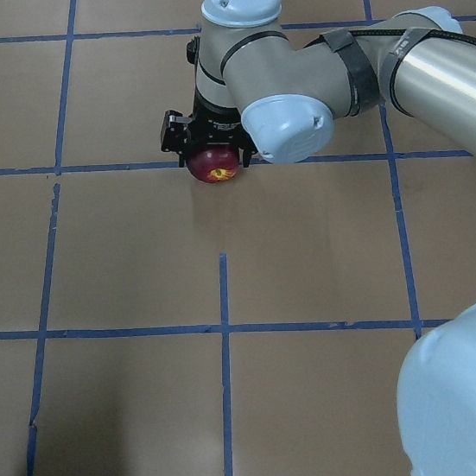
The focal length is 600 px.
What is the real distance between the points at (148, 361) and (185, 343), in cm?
5.2
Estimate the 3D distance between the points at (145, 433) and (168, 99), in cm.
47.6
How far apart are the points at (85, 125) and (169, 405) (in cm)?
42.4
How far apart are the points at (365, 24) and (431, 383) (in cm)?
81.2
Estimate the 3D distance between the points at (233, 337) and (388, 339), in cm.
19.7
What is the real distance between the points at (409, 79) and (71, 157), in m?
0.543
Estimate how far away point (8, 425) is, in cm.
74.9
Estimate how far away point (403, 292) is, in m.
0.797
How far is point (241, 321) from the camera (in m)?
0.790
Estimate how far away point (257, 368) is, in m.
0.764
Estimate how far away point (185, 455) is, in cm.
72.5
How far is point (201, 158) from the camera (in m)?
0.818
